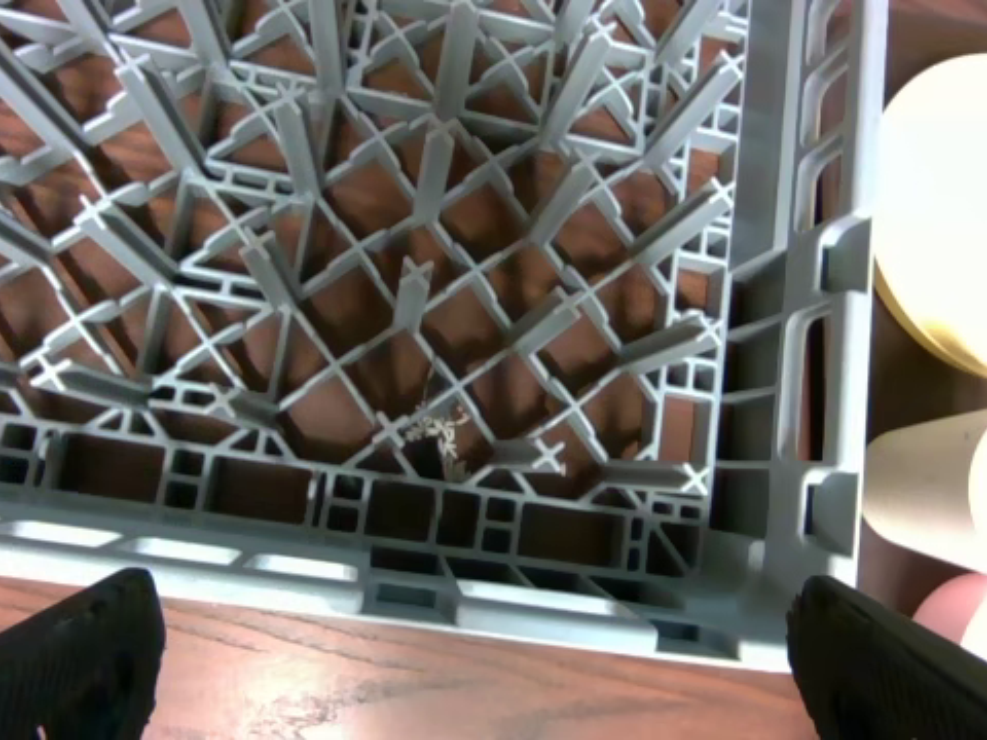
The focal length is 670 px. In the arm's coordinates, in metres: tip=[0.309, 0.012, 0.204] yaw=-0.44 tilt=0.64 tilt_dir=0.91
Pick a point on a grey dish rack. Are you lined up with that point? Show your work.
Grey dish rack: pixel (330, 268)
Going straight down, the gripper lands at: (397, 523)
Gap right in the image ≈ -0.034 m
Gap up in the image ≈ 0.112 m
Image right, in the arm's axes = (cos(yaw), sin(yaw)) = (cos(-0.44), sin(-0.44)) = (0.905, -0.426)
Image up, in the arm's axes = (-sin(yaw), cos(yaw)) = (0.426, 0.905)
Move = gap right × image right + gap up × image up = -0.034 × (0.905, -0.426) + 0.112 × (0.426, 0.905) = (0.017, 0.116) m
Target = tip + move = (0.309, 0.012) + (0.017, 0.116) = (0.326, 0.128) m
Length of the move = √(0.017² + 0.116²) = 0.117 m
Lined up (within 0.02 m)? 0.117 ≥ 0.02, so no
